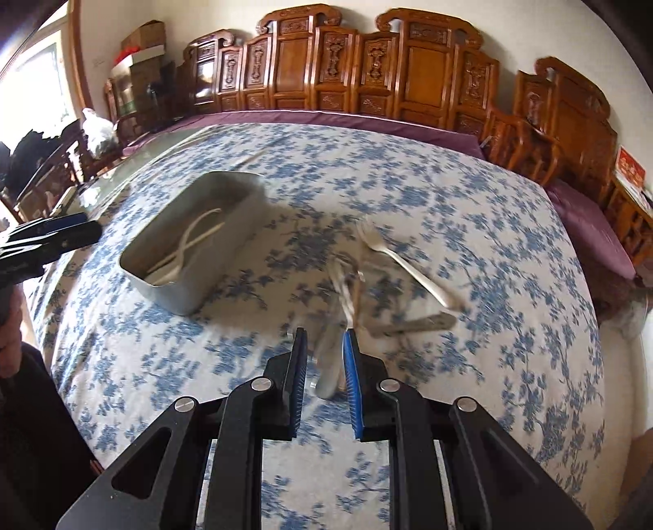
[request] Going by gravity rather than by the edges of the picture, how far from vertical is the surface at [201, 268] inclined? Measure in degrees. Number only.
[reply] 1
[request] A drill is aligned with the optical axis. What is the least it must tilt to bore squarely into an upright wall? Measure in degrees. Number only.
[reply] 49
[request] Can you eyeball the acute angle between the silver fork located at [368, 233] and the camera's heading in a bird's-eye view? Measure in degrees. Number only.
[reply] 33
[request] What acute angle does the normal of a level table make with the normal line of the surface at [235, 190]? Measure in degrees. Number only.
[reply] 81
